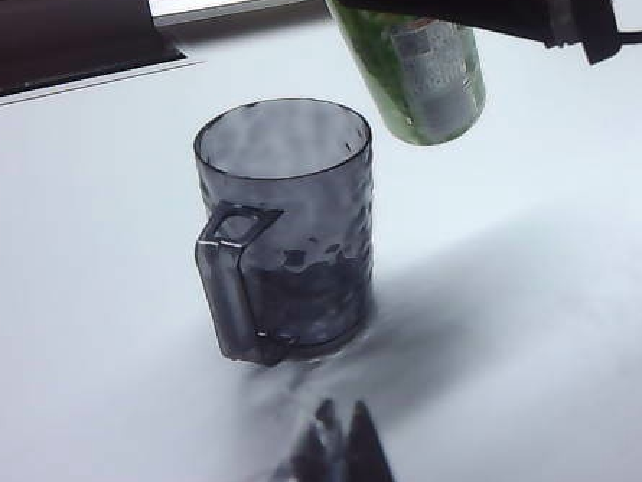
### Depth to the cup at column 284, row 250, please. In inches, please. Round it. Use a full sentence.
The cup at column 284, row 250 appears at a camera distance of 10 in.

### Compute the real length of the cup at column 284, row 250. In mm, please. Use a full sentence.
End to end, the cup at column 284, row 250 spans about 116 mm.

